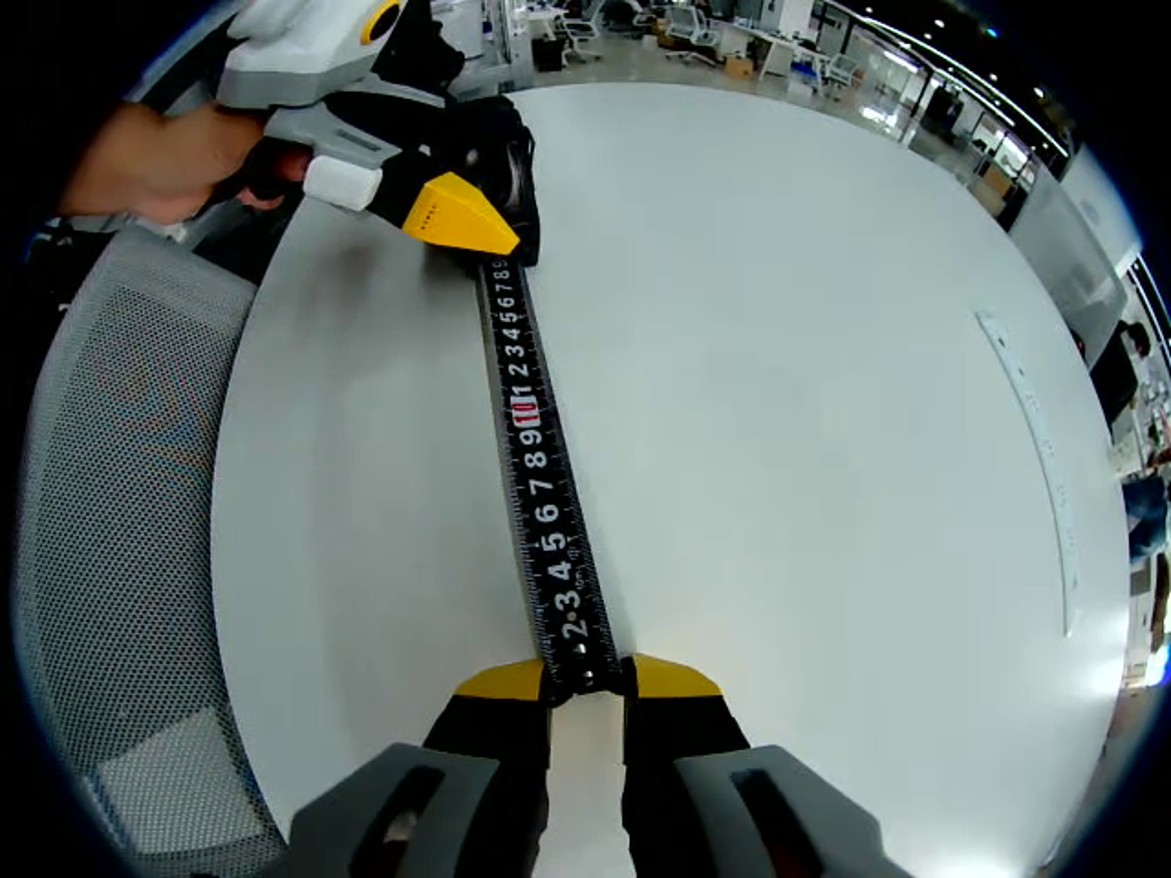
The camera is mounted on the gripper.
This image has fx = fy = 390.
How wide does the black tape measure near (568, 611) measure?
2.0 cm.
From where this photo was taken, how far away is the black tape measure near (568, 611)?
10.7 cm.
